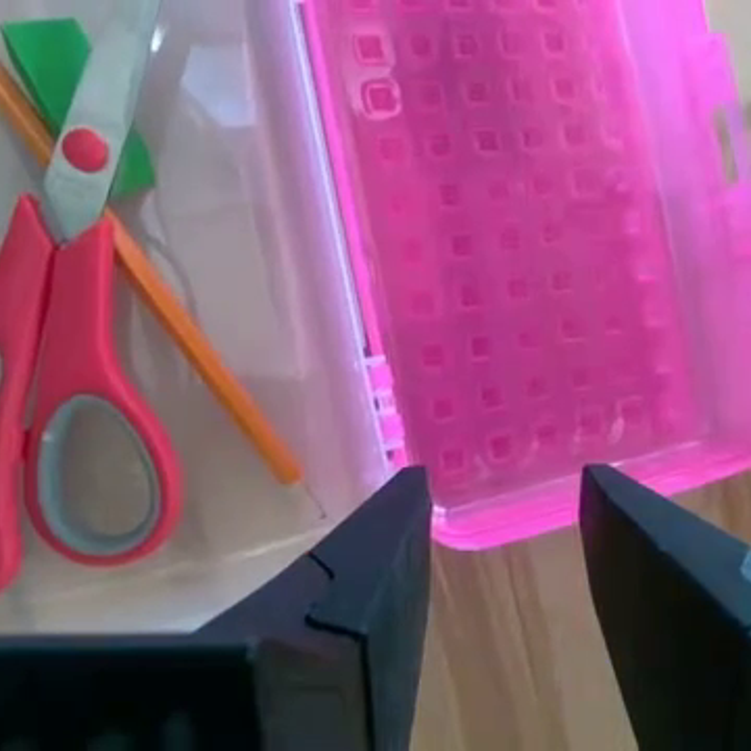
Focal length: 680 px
Work out how much the end effector should move sideways and vertically to point at the green eraser. Give it in mm. Format: JSON Use signs: + is right and down. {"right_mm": -120, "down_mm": -77}
pointing at the scissors: required horizontal and vertical move
Give it in mm. Format: JSON Use signs: + is right and down. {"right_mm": -114, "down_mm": -10}
How far is the scissors from me, looking through this camera? Give it in mm. Format: JSON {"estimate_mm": 166}
